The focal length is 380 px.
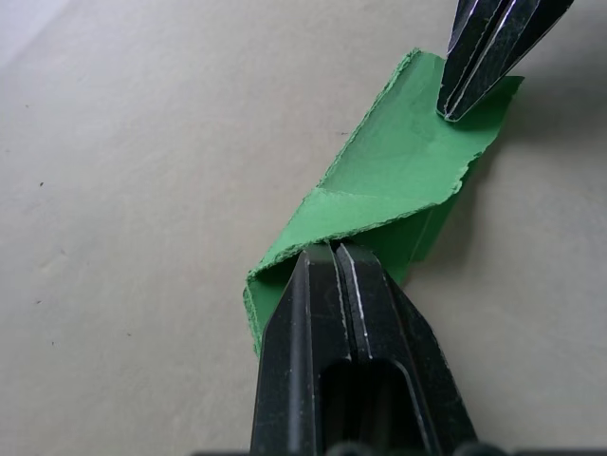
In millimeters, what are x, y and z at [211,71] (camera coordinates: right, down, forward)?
(-35, -60, 145)

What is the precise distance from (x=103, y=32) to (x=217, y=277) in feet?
0.413

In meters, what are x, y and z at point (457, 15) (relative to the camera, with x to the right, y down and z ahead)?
(0.049, -0.067, 0.117)

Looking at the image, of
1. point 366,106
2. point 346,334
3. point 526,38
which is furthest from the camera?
point 366,106

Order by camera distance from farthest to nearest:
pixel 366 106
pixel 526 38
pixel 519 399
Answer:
pixel 366 106 > pixel 526 38 > pixel 519 399

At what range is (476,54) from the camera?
0.115 meters

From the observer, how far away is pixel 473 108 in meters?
0.129

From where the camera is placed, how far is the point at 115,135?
13.1cm

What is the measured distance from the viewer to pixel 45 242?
0.110m

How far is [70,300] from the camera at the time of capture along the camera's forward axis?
100 mm

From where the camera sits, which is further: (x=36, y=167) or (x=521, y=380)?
(x=36, y=167)

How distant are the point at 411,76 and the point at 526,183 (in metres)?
0.057

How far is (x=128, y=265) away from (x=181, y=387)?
38 millimetres

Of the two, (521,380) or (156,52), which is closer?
(521,380)

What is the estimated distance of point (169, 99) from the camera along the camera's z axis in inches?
5.45

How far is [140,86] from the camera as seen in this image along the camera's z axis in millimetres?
142

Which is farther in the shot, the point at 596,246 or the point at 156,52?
the point at 156,52

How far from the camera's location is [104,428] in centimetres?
8.3

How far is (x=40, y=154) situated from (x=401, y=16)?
14.9 centimetres

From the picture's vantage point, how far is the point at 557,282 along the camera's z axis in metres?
0.100

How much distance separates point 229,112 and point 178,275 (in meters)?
0.063

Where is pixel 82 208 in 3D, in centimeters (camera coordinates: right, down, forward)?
(-6.9, -0.6, 11.6)

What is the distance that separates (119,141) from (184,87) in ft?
0.104
